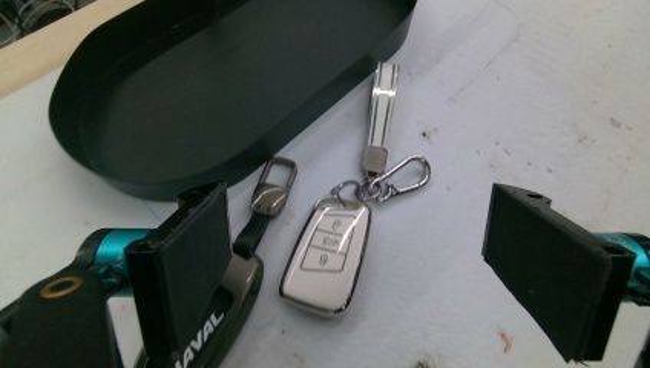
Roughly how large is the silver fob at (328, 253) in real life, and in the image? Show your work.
Real size ≈ 6.6 cm
Endpoints: (309, 311), (346, 200)
Size in the image = √((346 - 309)² + (311 - 200)²) = 117 px
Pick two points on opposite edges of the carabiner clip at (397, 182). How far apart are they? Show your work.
Real size ≈ 1.8 cm
Endpoints: (391, 169), (402, 192)
Size in the image = √((402 - 391)² + (192 - 169)²) = 25 px
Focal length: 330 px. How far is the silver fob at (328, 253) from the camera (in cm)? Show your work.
Depth = focal length · real size / size in the image = 330 · 6.6 / 117 = 18.6 cm
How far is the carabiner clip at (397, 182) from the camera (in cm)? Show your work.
Depth = focal length · real size / size in the image = 330 · 1.8 / 25 = 23.8 cm
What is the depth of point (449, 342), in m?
0.182
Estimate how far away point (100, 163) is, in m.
0.223
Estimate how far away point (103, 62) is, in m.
0.247
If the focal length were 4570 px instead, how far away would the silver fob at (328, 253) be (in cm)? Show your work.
Depth = focal length · real size / size in the image = 4570 · 6.6 / 117 = 257.8 cm
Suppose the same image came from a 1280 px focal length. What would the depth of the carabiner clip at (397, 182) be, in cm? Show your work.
Depth = focal length · real size / size in the image = 1280 · 1.8 / 25 = 92.2 cm
